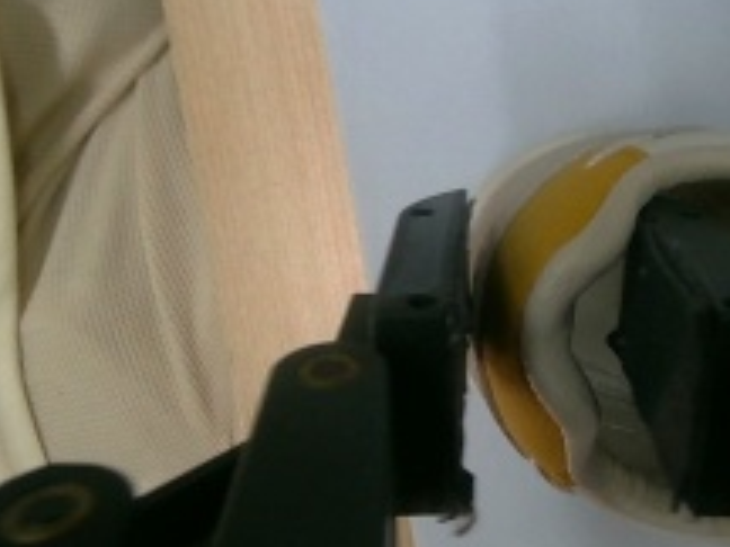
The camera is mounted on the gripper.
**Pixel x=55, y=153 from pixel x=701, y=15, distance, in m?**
0.207m

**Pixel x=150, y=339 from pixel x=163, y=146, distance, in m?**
0.064m

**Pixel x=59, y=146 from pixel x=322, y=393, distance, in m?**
0.216m

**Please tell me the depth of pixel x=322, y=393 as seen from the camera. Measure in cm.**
About 7.1cm from the camera.

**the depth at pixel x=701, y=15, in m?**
Depth: 0.136m.

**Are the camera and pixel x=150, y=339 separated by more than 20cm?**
yes

